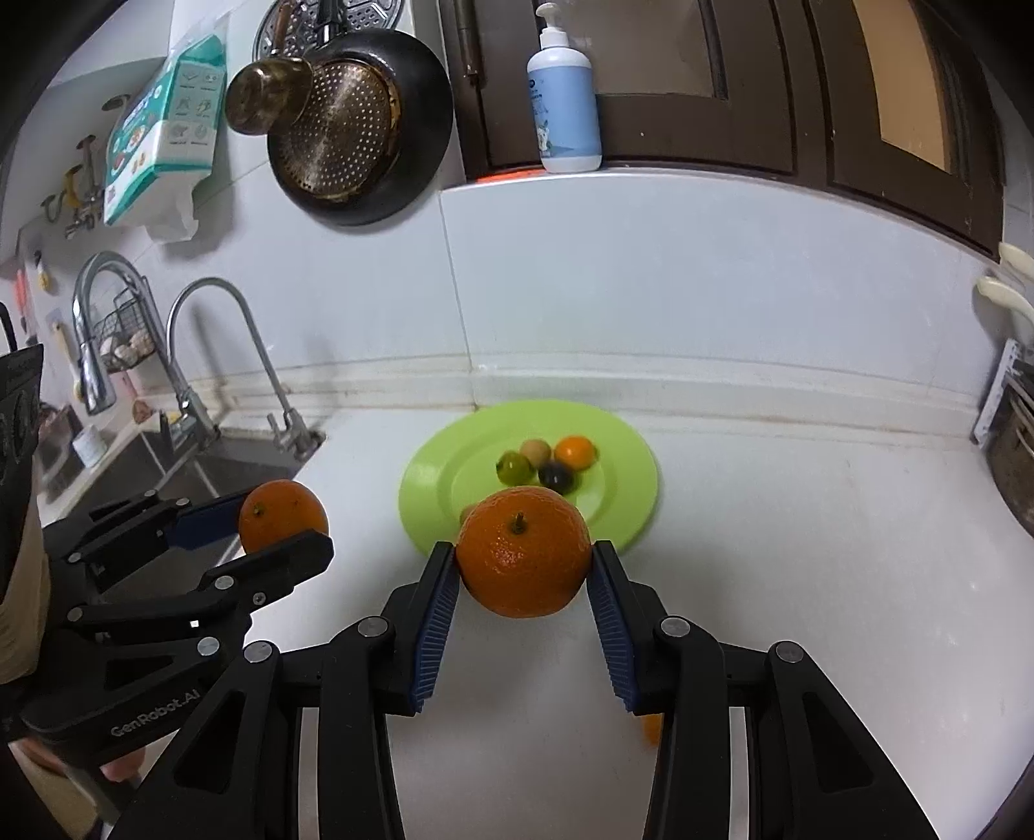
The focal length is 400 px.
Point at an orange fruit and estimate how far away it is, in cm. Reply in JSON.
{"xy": [522, 546], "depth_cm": 10.0}
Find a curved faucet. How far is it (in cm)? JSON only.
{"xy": [296, 439], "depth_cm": 44.1}
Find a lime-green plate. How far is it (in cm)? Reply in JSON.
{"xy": [450, 473], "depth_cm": 36.1}
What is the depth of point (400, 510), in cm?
31.6
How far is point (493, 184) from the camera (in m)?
0.313
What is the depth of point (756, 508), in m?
0.291
